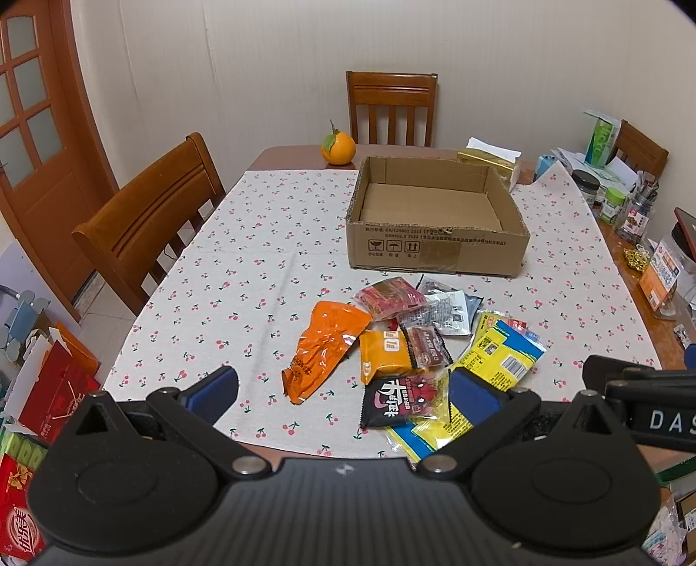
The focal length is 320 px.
depth reading for the point at x=409, y=376 (centimetres)	32
camera range to the point at x=110, y=378 (centimetres)	34
nearer item, the point at x=182, y=136 vs the point at x=216, y=436	point at x=216, y=436
